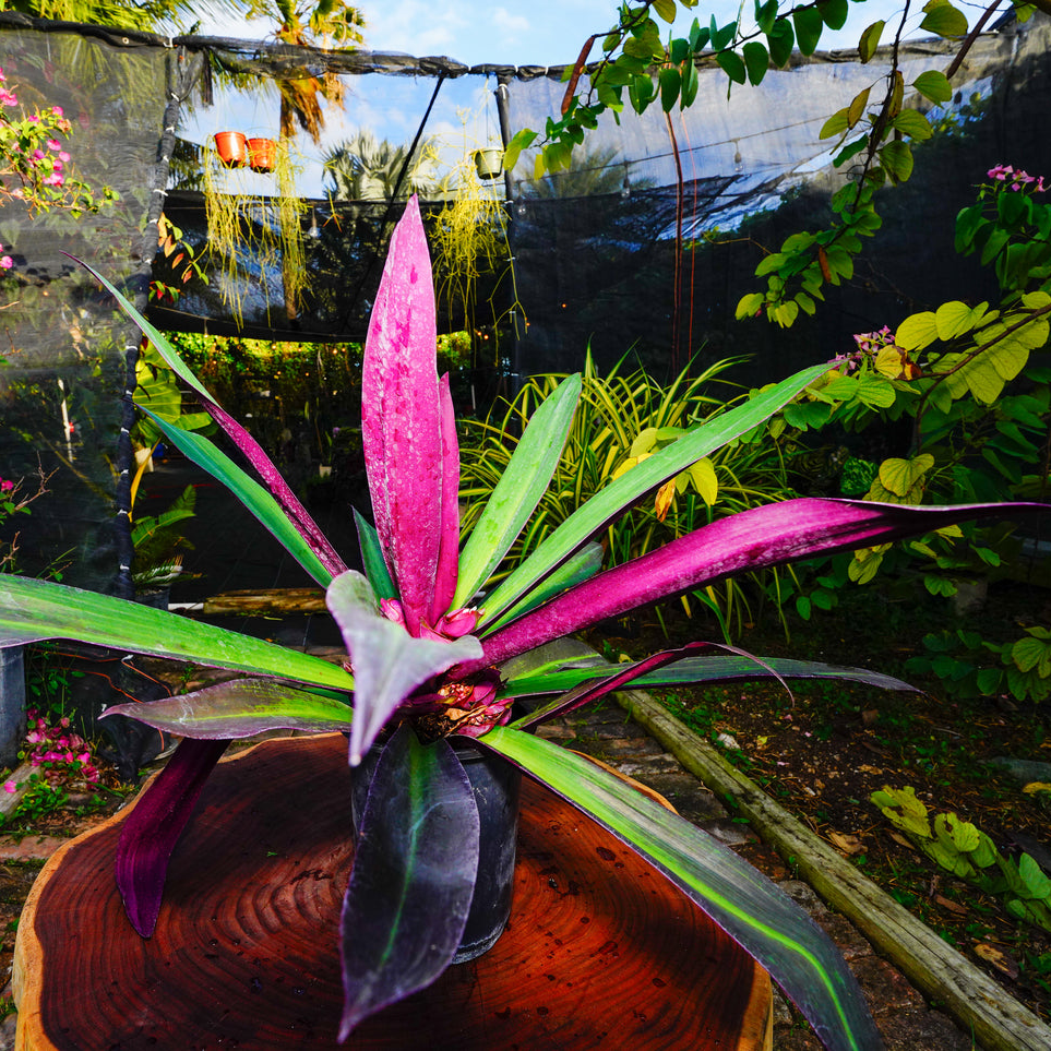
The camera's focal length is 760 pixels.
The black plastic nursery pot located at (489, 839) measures 12.9 cm across.
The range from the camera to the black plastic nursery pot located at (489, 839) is 50.0 cm.
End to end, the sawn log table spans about 53.7 cm.
